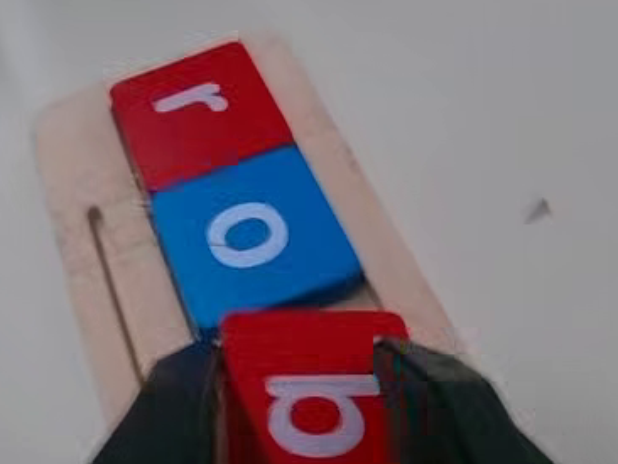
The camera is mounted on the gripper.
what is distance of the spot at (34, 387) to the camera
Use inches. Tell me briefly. The camera sees the spot at (34, 387) at a depth of 4.9 inches.
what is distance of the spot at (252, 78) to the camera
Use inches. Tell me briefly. The camera sees the spot at (252, 78) at a depth of 6.0 inches.
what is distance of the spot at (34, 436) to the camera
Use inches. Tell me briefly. The camera sees the spot at (34, 436) at a depth of 4.6 inches.
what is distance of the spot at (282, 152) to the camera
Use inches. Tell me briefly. The camera sees the spot at (282, 152) at a depth of 5.6 inches.
